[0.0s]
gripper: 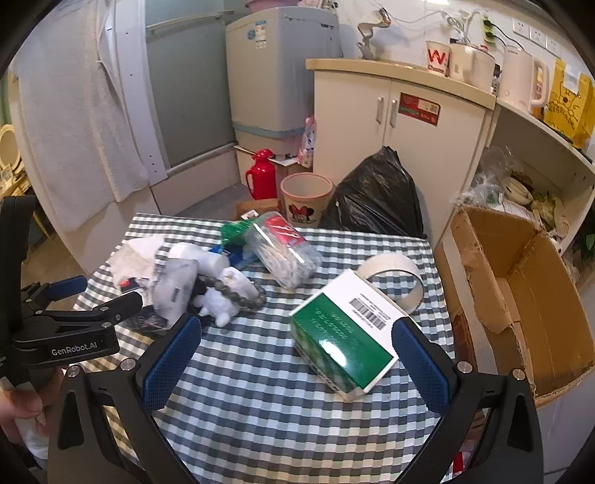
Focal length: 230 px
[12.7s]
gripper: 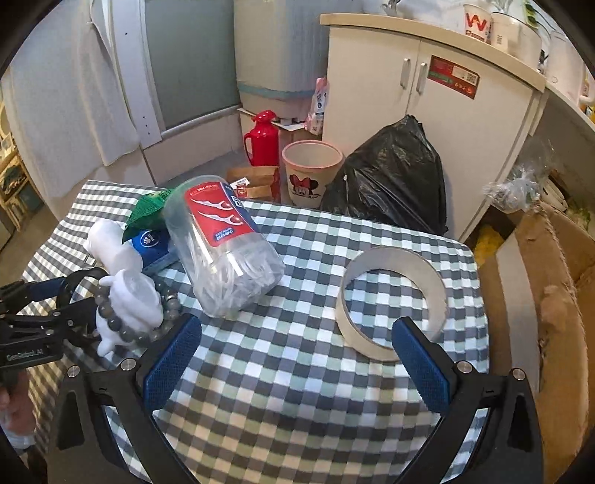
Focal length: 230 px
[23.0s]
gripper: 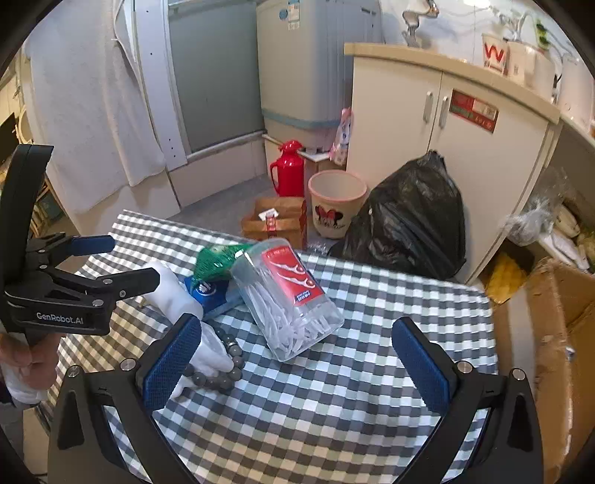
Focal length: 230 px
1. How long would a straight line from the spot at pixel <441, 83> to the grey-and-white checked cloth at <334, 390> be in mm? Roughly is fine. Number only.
753
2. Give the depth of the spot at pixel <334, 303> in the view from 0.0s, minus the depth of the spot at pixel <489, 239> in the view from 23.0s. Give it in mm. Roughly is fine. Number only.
-341
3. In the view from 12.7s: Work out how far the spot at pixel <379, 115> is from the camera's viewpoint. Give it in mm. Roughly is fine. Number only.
638
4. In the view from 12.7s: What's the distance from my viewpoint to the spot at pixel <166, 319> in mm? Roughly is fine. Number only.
147
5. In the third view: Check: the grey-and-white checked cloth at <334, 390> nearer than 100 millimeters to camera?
nope
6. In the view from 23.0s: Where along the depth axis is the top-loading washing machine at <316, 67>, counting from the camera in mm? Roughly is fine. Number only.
670
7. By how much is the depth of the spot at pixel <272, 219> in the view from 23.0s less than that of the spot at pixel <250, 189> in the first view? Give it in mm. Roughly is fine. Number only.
374
